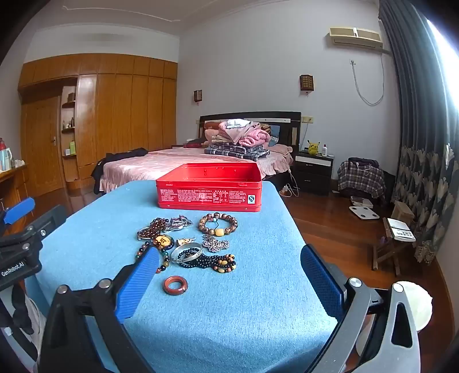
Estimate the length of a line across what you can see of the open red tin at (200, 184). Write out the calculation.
Real size ≈ 23.8 cm
Edges: (155, 183), (262, 186)
Size in pixels = √((262 − 155)² + (186 − 183)²) = 107 px
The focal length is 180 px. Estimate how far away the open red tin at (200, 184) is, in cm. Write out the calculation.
Depth = focal length × real size ÷ size in pixels = 180 × 23.8 ÷ 107 = 40.0 cm
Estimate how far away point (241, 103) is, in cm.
265.8
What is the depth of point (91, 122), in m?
2.193
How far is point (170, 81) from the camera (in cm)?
325.5
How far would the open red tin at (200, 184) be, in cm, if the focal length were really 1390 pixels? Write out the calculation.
Depth = focal length × real size ÷ size in pixels = 1390 × 23.8 ÷ 107 = 309.2 cm
